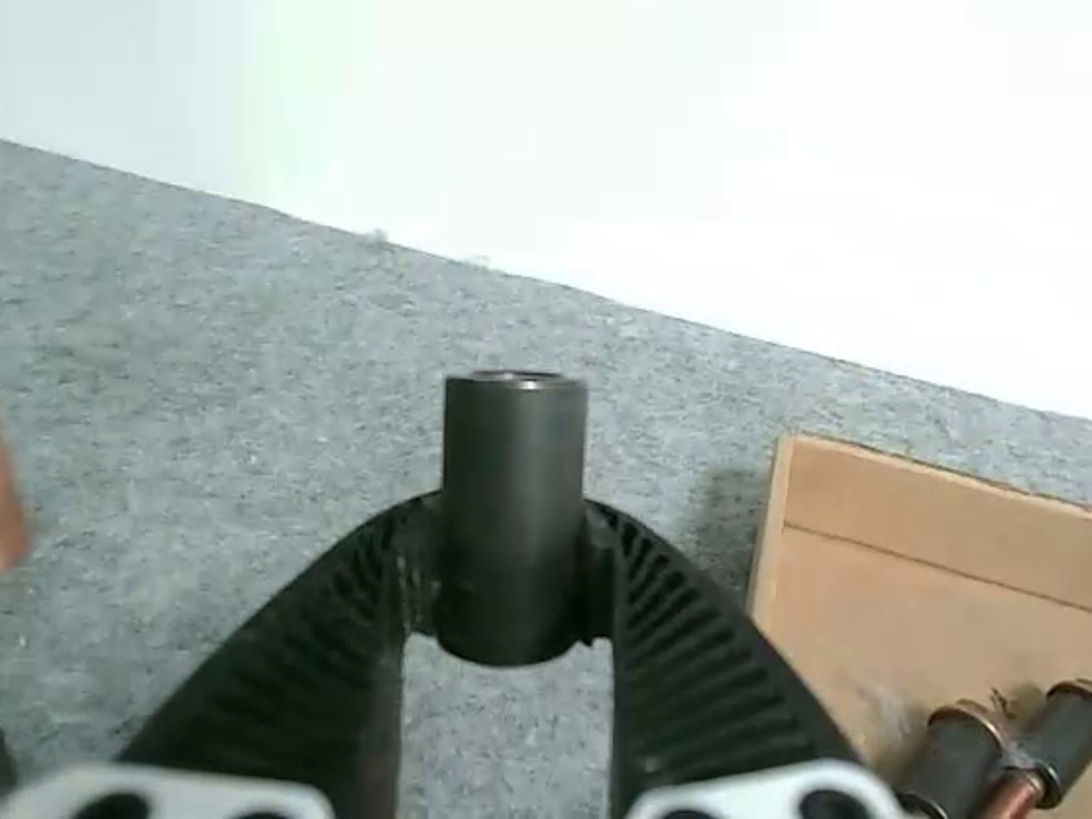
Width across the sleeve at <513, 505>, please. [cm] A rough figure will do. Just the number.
2
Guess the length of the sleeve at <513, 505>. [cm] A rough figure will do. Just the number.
4
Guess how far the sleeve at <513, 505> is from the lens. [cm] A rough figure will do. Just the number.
12
